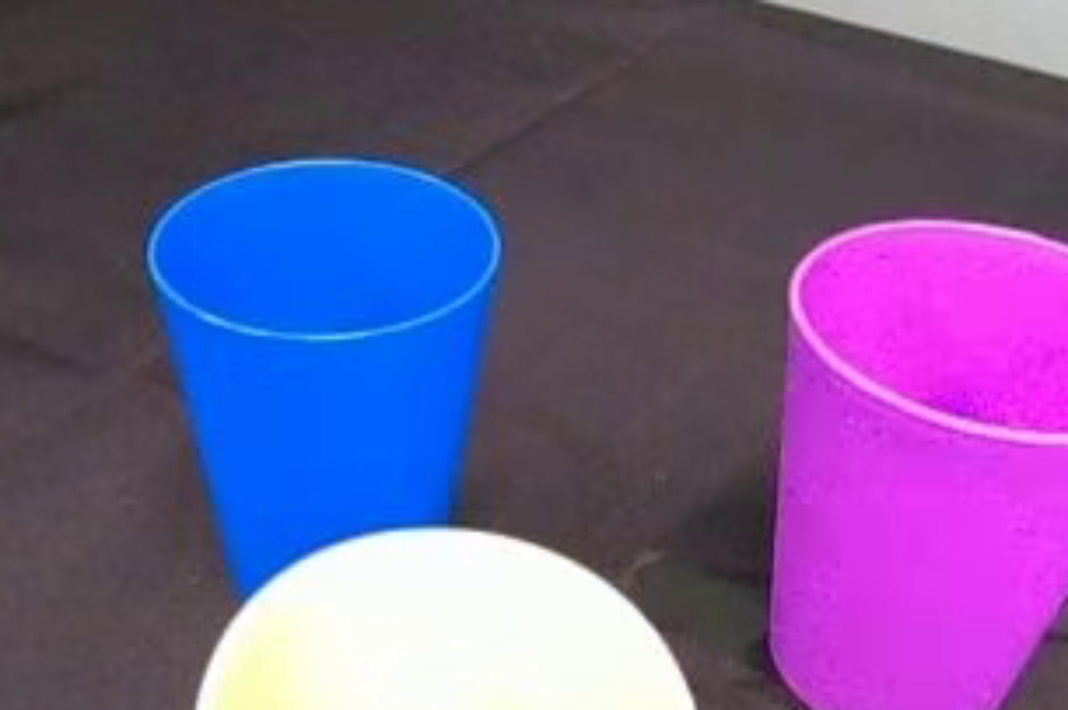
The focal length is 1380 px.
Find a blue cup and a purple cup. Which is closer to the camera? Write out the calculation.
Blue cup: pixel (323, 285), depth ≈ 28.7 cm
Purple cup: pixel (992, 386), depth ≈ 26.0 cm
Comparison: 26.0 < 28.7
Closer: purple cup
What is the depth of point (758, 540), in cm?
30.3
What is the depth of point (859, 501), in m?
0.224
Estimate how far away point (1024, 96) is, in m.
0.481
